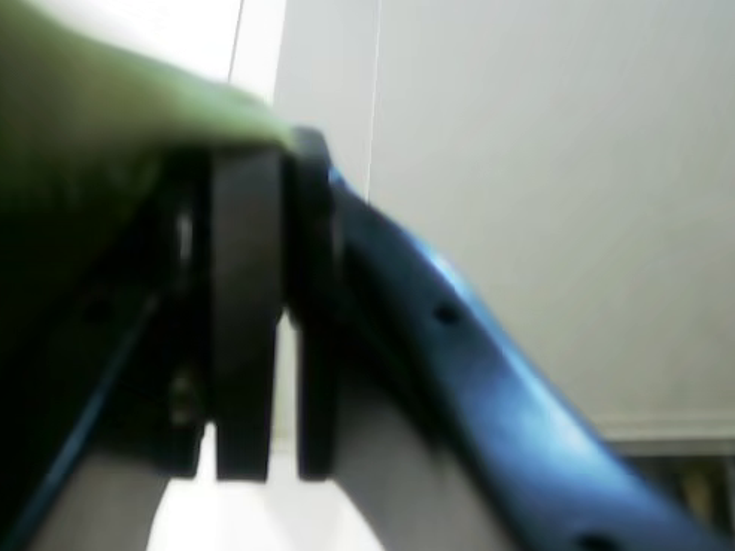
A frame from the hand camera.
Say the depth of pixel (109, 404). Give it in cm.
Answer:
7 cm
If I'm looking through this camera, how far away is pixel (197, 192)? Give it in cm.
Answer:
10 cm
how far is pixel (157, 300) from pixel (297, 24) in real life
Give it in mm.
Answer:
701 mm
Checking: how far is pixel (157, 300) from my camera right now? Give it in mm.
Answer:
84 mm
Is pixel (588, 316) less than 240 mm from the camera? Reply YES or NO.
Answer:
NO
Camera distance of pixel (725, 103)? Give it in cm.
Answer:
53 cm
